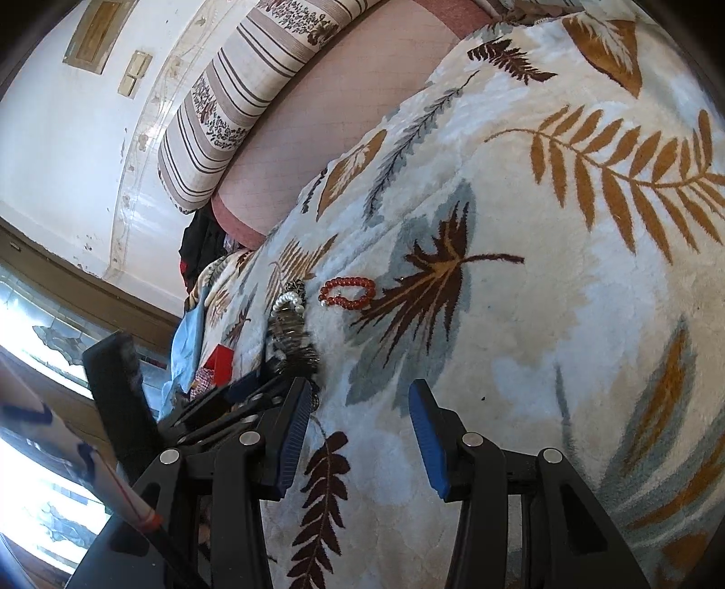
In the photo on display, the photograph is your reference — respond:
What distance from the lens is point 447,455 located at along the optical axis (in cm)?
7.2

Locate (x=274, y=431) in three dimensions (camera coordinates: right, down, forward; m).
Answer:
(-0.027, 0.039, 0.083)

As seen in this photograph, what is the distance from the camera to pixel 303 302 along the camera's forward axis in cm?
29.4

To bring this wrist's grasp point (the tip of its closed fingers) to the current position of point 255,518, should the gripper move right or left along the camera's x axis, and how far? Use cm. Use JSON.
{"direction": "left", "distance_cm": 2.6}

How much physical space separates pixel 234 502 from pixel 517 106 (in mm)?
291

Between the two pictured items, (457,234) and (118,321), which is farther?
(118,321)

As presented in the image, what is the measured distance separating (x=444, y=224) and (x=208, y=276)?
0.756 m

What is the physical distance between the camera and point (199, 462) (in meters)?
0.068

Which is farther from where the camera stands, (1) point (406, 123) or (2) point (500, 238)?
(1) point (406, 123)

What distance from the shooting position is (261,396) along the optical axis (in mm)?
169

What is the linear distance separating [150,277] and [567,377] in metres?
1.593

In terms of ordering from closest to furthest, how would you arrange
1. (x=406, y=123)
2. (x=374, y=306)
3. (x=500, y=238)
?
(x=500, y=238), (x=374, y=306), (x=406, y=123)

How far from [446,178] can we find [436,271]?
0.086 m

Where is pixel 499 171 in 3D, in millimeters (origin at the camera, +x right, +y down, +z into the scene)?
(95, -96, 153)

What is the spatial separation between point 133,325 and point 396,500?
1485 mm

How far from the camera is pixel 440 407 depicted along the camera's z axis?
132 mm

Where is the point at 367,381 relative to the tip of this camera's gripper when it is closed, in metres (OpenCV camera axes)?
(0.005, 0.009, 0.051)

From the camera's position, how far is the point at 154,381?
105.5 cm

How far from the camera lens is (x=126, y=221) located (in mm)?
850

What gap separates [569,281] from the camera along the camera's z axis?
9.9 centimetres

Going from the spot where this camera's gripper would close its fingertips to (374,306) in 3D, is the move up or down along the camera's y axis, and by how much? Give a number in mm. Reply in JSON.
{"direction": "up", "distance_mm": 42}

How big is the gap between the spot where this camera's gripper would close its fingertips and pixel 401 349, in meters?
0.051

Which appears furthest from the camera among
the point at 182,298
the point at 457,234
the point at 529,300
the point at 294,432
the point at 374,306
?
the point at 182,298

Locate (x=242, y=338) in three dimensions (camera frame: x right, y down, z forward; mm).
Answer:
(-178, 39, 403)

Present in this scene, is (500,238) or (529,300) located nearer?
(529,300)

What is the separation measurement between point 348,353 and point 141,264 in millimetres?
1398

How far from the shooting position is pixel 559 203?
113mm
